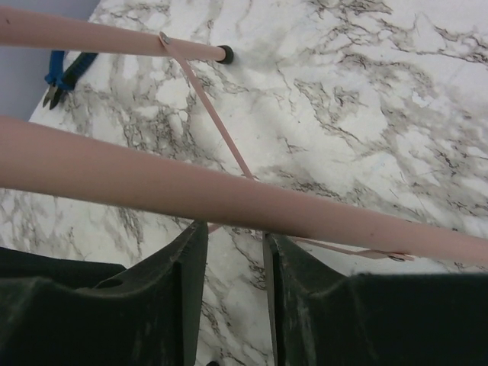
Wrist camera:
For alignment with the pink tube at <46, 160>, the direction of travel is left.
